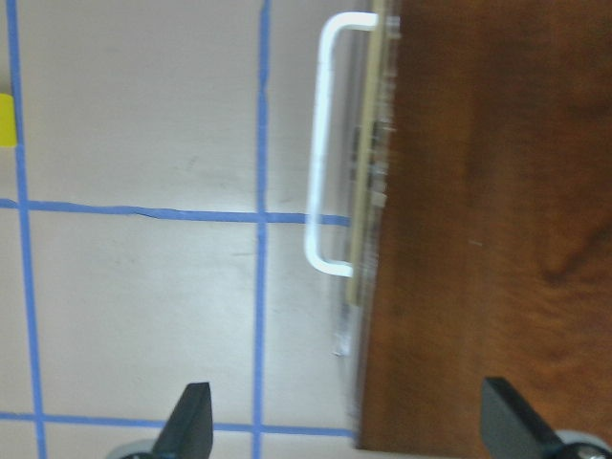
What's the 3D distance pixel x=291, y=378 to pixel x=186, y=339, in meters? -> 0.114 meters
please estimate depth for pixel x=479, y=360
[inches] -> 11.9 inches
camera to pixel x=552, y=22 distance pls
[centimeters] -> 27.2 centimeters
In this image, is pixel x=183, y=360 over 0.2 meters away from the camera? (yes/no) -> yes
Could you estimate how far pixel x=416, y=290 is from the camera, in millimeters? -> 293 millimeters
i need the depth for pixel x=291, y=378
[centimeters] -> 46.1 centimeters
